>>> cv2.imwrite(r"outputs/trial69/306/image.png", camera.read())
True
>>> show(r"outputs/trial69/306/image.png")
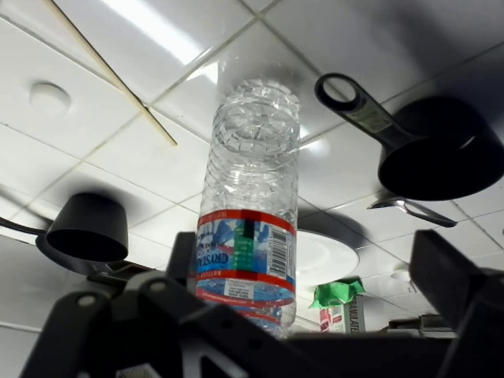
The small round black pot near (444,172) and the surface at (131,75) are 9.7 inches apart.
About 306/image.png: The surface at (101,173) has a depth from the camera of 15.2 inches.
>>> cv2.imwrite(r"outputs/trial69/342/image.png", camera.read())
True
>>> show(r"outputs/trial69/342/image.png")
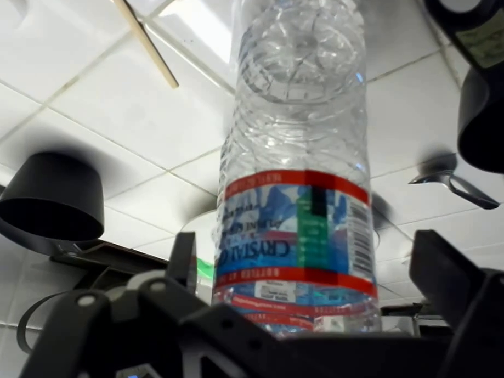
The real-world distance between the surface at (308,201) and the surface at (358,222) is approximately 0.8 inches.
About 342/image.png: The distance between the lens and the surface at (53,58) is 9.1 inches.
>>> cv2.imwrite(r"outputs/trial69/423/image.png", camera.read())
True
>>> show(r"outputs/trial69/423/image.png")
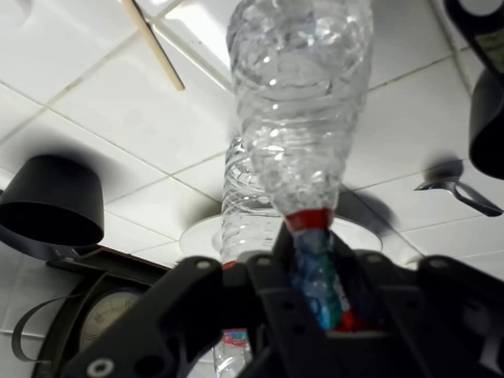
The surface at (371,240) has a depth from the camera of 15.4 inches.
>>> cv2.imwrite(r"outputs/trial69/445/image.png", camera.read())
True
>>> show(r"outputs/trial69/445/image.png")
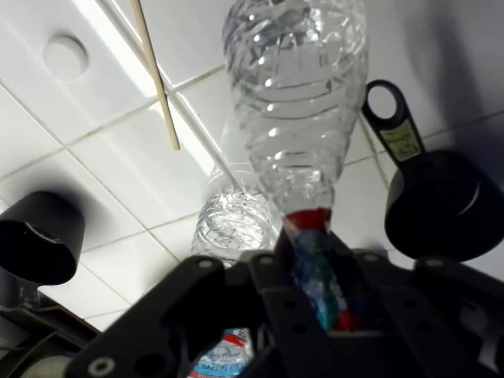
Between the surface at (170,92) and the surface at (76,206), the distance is 6.6 inches.
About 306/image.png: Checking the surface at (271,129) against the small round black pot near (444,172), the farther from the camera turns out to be the small round black pot near (444,172).
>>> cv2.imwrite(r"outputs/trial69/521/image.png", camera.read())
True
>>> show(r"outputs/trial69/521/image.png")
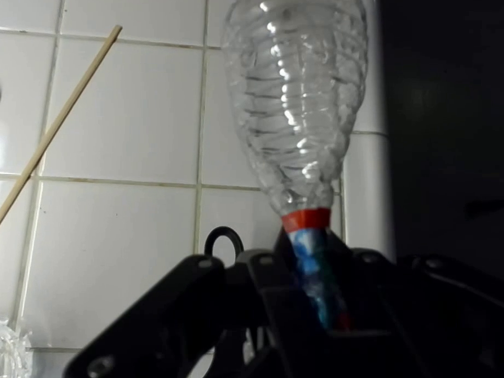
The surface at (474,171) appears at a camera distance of 52.0 inches.
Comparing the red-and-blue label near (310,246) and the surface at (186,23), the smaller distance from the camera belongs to the red-and-blue label near (310,246).
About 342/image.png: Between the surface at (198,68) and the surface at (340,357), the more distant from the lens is the surface at (198,68).
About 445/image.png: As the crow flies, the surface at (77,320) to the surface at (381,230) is 16.1 inches.
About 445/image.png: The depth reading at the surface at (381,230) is 14.1 inches.
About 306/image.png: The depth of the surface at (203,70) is 10.6 inches.
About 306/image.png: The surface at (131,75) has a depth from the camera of 10.8 inches.
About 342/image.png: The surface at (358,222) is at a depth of 5.6 inches.
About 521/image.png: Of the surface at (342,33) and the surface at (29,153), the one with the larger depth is the surface at (29,153).
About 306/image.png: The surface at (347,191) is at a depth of 15.6 inches.
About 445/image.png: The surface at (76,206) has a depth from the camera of 14.9 inches.
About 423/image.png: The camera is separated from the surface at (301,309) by 3.7 inches.
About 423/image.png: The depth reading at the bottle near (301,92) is 5.6 inches.
